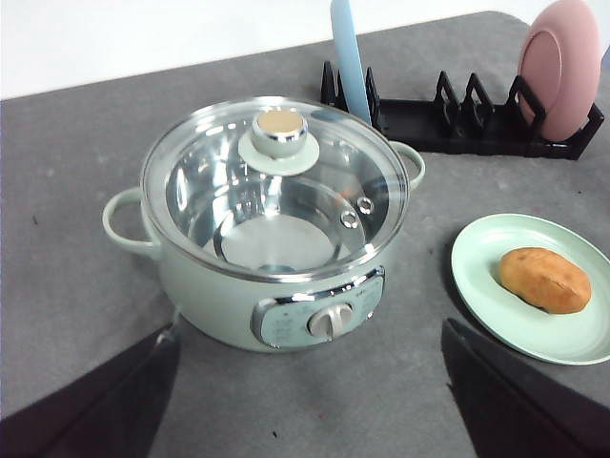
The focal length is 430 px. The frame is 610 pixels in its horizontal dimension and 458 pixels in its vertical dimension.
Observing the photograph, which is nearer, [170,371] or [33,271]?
[170,371]

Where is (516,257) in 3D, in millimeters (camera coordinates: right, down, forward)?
(225, 33, 492)

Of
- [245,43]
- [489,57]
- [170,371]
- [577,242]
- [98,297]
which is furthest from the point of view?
[489,57]

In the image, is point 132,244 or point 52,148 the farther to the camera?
point 52,148

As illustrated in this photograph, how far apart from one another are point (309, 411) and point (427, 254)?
0.243m

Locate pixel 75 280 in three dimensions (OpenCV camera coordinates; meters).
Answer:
(-0.262, 0.056, 0.473)

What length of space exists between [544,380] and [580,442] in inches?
0.87

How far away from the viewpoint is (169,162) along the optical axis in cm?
41.0

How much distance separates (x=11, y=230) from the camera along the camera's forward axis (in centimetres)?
51.2

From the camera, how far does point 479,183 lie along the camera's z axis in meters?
0.636

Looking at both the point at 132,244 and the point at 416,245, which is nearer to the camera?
the point at 132,244

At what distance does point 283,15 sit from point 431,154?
1.322 feet

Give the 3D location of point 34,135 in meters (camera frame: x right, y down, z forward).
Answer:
(-0.408, -0.133, 0.628)

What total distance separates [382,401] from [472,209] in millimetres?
308

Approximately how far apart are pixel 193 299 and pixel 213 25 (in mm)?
577

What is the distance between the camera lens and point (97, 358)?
416 millimetres

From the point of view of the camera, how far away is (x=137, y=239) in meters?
0.517

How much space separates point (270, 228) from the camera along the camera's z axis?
19.91 inches

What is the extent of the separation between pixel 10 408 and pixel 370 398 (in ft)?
1.052

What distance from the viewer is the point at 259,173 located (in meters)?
0.366

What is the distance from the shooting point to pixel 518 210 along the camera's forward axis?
0.605 meters

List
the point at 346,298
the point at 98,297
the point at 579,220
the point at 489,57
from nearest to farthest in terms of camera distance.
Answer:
1. the point at 346,298
2. the point at 98,297
3. the point at 579,220
4. the point at 489,57

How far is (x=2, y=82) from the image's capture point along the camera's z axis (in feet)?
2.158
